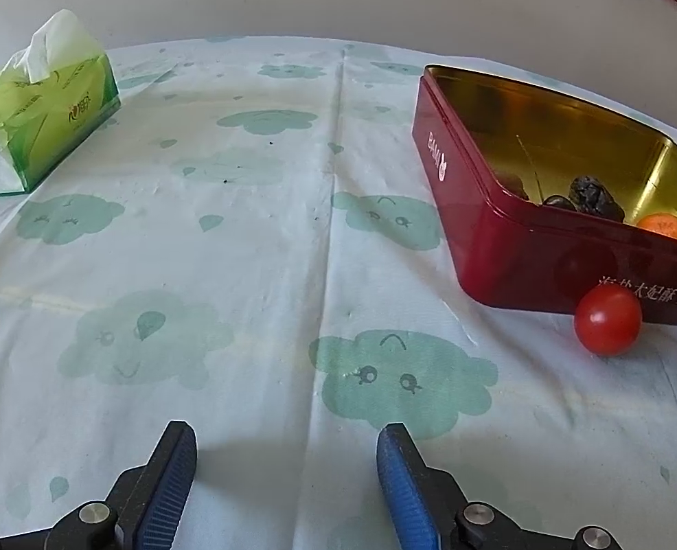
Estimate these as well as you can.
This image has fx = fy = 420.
Identify the one closer to the camera: the point at (588, 220) or the point at (602, 470).
The point at (602, 470) is closer.
What's the depth to the point at (66, 469)?
Approximately 104 millimetres.
Pick the nearer of the point at (285, 506) and the point at (483, 122).
Should be the point at (285, 506).
Estimate the true distance between the point at (560, 472) and the point at (602, 470).
The distance is about 20 millimetres.
